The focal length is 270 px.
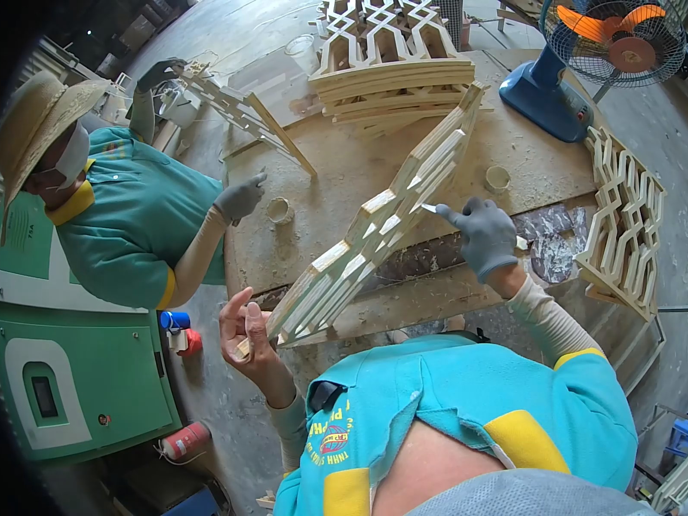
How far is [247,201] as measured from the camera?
1.885ft

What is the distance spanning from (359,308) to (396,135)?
0.422 meters

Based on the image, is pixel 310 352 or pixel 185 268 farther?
pixel 310 352

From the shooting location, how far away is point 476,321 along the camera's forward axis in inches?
48.17

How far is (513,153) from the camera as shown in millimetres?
521

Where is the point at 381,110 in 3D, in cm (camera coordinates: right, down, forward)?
(7.4, -33.3, 52.4)

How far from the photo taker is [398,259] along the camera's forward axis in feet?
1.877

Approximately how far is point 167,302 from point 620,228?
1163 mm

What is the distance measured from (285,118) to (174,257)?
494 millimetres

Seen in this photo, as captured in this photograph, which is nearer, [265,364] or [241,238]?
[265,364]

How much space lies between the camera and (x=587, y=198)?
0.446 metres

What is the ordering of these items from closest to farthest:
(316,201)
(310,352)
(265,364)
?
(265,364)
(316,201)
(310,352)

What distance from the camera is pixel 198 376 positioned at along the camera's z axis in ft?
5.298

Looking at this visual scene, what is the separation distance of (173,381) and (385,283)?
207.0cm

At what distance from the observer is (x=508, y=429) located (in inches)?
5.12

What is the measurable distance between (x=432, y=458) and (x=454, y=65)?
0.609m

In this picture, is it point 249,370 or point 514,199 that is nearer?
point 249,370

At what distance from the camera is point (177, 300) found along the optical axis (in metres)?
0.534

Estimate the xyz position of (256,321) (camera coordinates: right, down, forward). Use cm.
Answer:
(-9.6, 6.7, 27.1)

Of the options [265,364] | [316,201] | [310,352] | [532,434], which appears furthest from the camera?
[310,352]

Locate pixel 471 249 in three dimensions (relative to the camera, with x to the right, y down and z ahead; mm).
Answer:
(178, -13, 341)

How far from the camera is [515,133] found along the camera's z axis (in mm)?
524

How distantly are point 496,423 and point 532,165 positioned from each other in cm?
62.3
